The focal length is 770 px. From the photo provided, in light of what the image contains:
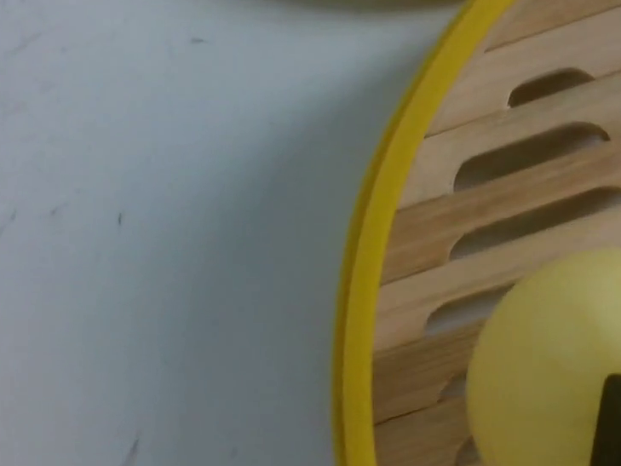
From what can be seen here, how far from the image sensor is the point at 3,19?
212 millimetres

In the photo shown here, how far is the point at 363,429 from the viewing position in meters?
0.130

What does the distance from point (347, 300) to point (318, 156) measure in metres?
0.075

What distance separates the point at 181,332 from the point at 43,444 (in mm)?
43

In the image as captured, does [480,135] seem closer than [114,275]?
Yes

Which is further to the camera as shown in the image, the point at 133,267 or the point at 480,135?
the point at 133,267

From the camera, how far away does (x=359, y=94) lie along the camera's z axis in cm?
20.1

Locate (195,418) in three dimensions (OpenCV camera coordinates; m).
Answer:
(-0.029, 0.047, 0.196)

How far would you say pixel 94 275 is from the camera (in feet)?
0.663

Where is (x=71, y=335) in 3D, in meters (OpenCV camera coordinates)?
(-0.060, 0.026, 0.201)

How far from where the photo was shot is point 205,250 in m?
0.200

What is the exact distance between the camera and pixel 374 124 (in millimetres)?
200

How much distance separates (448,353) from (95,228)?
99 millimetres

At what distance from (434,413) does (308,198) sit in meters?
0.069

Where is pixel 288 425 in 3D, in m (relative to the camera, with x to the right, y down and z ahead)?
(-0.005, 0.048, 0.193)

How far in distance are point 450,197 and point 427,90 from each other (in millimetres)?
31

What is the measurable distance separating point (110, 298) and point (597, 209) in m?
0.121

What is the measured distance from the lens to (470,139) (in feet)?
0.525

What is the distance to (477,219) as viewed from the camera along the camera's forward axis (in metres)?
0.158

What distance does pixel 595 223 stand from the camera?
0.158 m

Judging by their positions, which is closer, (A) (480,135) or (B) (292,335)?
(A) (480,135)
